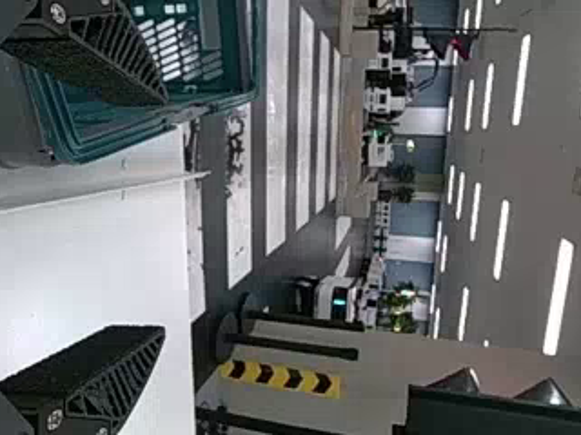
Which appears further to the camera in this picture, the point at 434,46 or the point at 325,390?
the point at 434,46

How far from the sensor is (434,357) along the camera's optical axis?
2699 millimetres

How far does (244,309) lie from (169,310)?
233.4cm

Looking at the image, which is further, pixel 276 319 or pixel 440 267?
pixel 440 267

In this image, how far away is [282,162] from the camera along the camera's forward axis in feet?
11.722

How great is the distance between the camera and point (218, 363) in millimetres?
2552

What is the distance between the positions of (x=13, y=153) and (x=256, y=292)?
3.034 metres

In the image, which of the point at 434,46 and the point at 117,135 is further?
the point at 434,46

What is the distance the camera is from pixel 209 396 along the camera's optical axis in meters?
2.491

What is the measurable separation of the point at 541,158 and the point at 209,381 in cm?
436.8

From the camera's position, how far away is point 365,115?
9.033 metres

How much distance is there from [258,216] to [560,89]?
3.592 metres

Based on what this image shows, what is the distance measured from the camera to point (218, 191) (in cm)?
240.5

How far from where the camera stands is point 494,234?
20.669ft

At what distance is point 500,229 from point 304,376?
4712 mm

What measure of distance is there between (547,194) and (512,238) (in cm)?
126.8

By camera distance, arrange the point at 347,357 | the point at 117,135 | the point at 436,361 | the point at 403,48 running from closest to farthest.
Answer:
the point at 117,135 < the point at 347,357 < the point at 436,361 < the point at 403,48

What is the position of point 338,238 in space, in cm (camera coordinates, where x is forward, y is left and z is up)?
(708.4, -87.7, -37.6)

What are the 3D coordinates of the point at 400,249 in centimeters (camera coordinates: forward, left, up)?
(1184.9, -335.8, -96.9)

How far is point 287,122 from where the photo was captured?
3644 millimetres

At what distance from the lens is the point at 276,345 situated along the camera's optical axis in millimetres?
2460

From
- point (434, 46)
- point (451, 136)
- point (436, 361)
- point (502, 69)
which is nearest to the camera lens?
point (436, 361)

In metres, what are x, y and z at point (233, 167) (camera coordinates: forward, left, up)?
(2.568, 0.364, 0.323)
